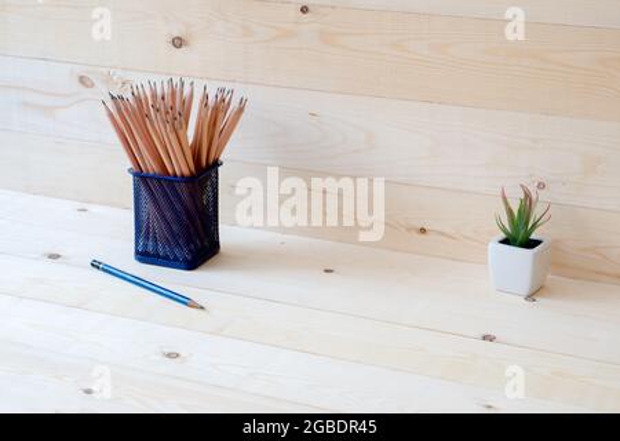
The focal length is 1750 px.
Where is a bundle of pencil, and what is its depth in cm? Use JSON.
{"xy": [170, 127], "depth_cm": 184.6}
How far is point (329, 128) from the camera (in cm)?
195.2
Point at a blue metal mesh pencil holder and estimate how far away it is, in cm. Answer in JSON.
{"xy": [177, 219], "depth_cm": 189.9}
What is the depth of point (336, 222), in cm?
199.6
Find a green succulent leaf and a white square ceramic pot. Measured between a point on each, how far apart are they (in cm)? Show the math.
Green succulent leaf: pixel (521, 218), depth ≈ 184.3 cm
White square ceramic pot: pixel (520, 265), depth ≈ 184.8 cm
Offset in the image plane ≈ 4.9 cm
Depth offset = 184.8 − 184.3 = 0.5 cm
Total distance = √(offset in the image plane² + depth offset²) = √(4.9² + 0.5²) = 4.9 cm
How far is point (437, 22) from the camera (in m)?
1.870
